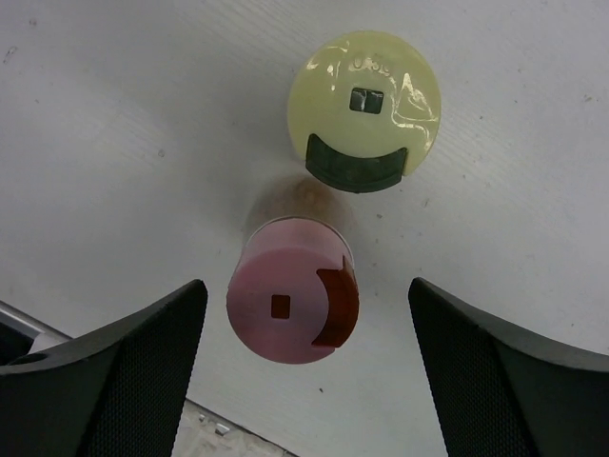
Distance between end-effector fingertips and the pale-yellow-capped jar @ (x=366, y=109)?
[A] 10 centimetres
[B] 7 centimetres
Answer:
[B]
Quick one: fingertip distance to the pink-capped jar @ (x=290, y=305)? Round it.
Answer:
2 centimetres
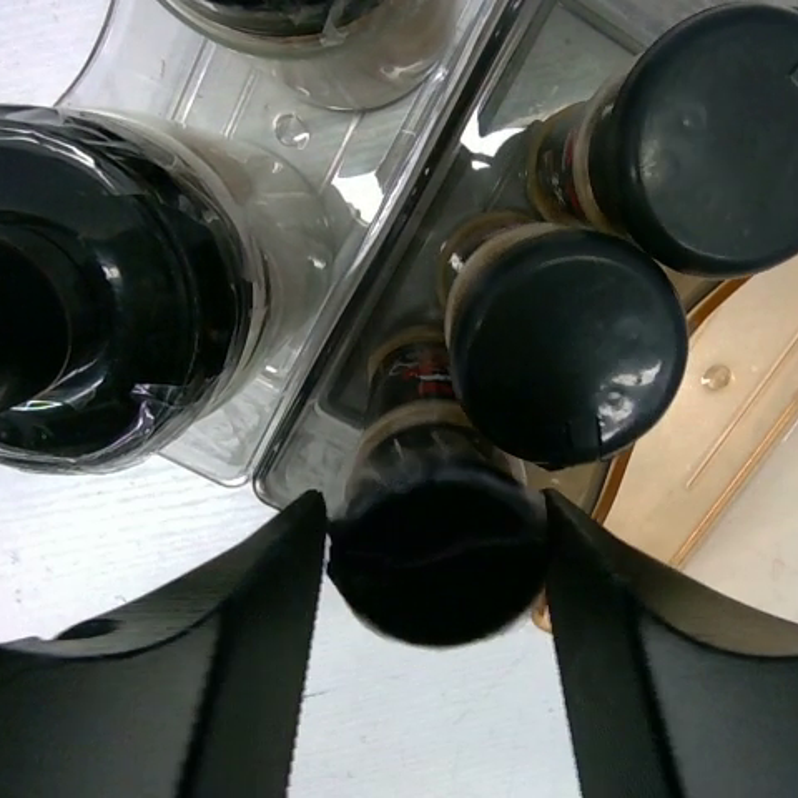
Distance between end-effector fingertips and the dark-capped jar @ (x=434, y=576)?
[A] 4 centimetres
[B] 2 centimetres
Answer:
[A]
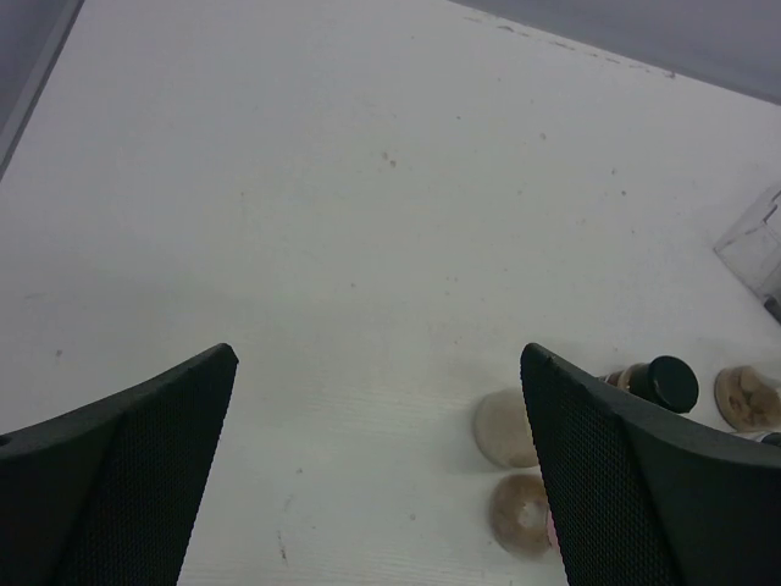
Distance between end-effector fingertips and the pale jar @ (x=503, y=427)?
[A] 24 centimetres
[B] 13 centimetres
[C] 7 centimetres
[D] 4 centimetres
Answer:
[A]
